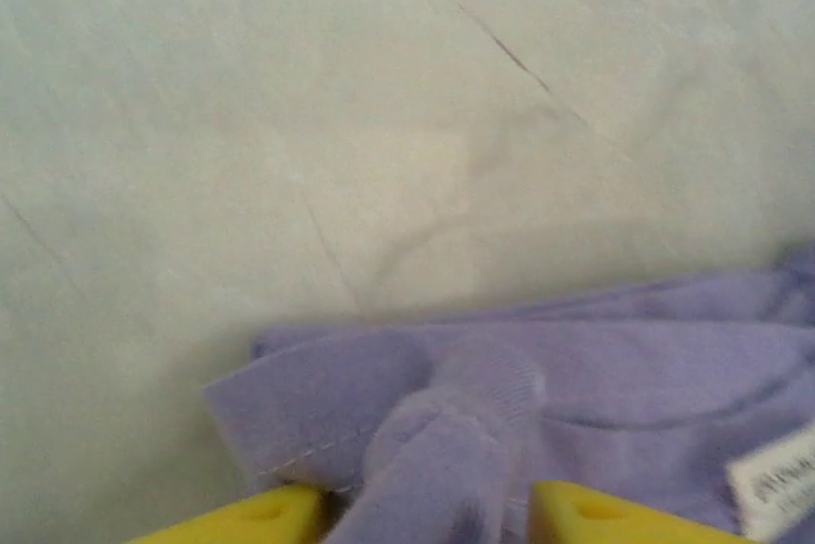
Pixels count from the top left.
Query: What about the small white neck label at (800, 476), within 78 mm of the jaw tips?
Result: No.
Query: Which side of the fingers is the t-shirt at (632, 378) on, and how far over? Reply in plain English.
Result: The arm's lateral step to align the jaws with the t-shirt at (632, 378) is 45 mm to the right.
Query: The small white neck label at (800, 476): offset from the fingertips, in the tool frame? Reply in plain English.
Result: In gripper coordinates, the offset from the fingertips to the small white neck label at (800, 476) is 91 mm to the right, 33 mm down and 42 mm forward.
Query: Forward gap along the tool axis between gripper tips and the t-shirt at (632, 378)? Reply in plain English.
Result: Moving straight along its axis, the tool tip reaches the level of the t-shirt at (632, 378) after 42 mm.
